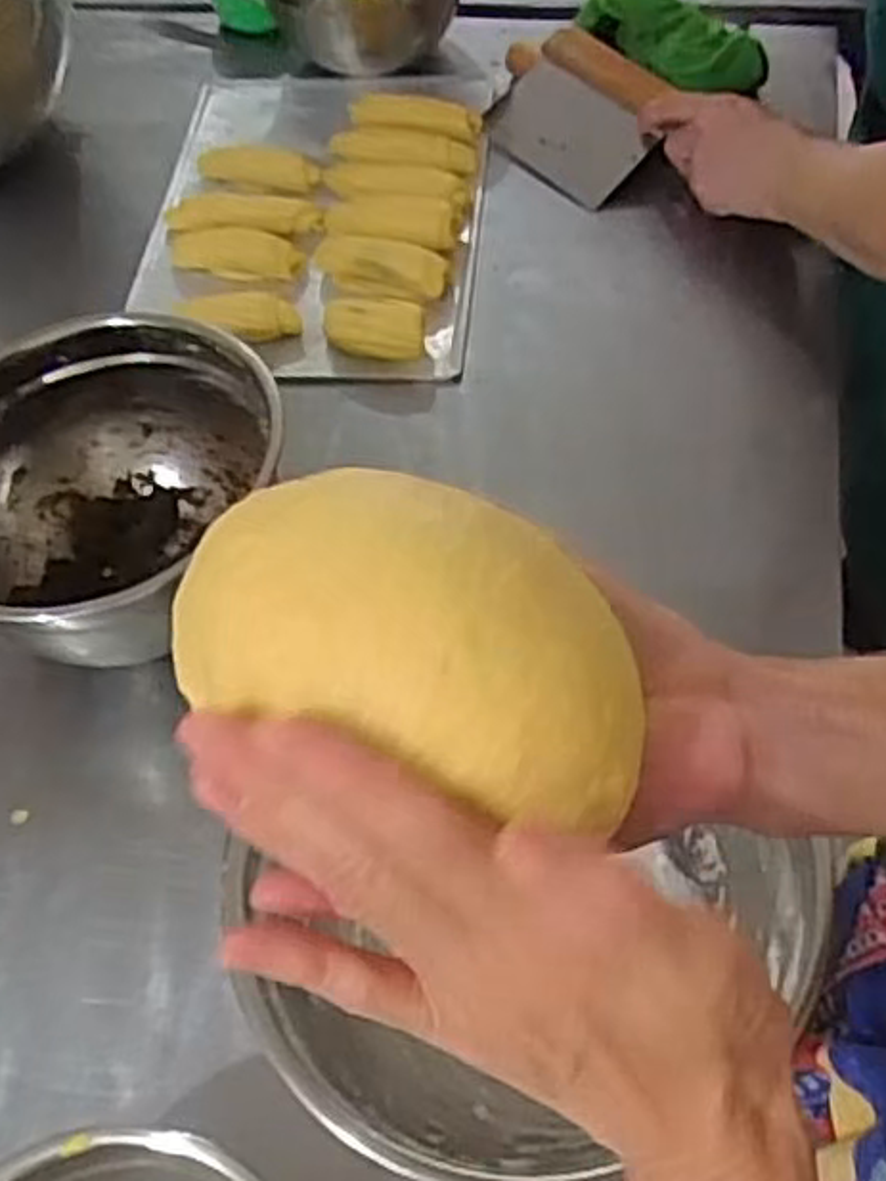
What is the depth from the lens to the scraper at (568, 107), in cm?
91.9
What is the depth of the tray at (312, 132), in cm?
88.2
